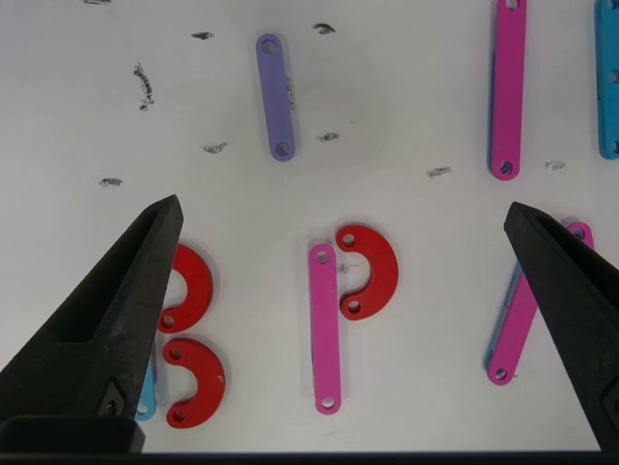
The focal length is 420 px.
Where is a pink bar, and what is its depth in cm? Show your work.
Pixel: (325, 309)
Edges: (322, 244), (328, 414)
Size in pixels = √((328 − 322)² + (414 − 244)²) = 170 px
Actual size ≈ 13.1 cm
Depth = focal length × actual size ÷ size in pixels = 420 × 13.1 ÷ 170 = 32.4 cm
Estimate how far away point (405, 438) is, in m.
0.33
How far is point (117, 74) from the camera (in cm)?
29.6
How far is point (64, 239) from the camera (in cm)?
30.6
